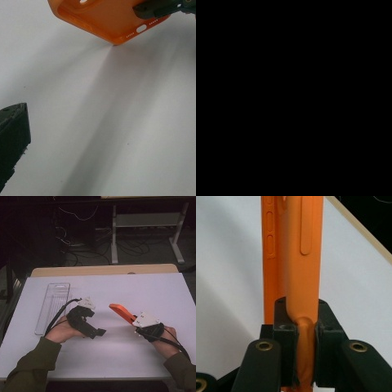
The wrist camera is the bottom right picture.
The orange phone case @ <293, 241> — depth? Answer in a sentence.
It's roughly 2.8 in from the lens.

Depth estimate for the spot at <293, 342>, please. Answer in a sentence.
The spot at <293, 342> sits about 2.9 in away.

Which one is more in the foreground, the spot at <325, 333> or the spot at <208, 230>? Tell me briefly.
Should be the spot at <325, 333>.

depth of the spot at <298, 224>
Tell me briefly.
2.7 in.

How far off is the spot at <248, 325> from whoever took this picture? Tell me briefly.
Roughly 6.6 in.

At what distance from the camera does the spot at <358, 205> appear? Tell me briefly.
Roughly 56.7 in from the viewpoint.

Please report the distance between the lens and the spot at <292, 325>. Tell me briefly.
Close to 3.0 in.

